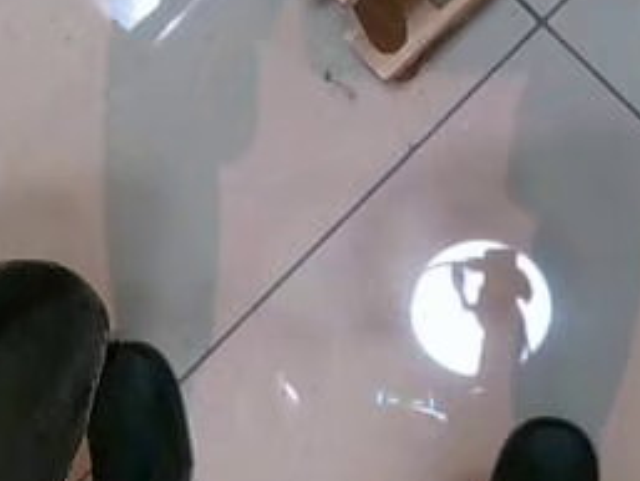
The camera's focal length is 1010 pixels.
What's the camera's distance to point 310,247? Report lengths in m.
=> 0.689
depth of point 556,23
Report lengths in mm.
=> 657
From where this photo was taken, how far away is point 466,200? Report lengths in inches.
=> 26.3
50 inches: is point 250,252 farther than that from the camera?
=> no
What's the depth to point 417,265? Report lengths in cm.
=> 67.4
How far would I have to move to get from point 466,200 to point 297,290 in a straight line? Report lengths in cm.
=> 13.1
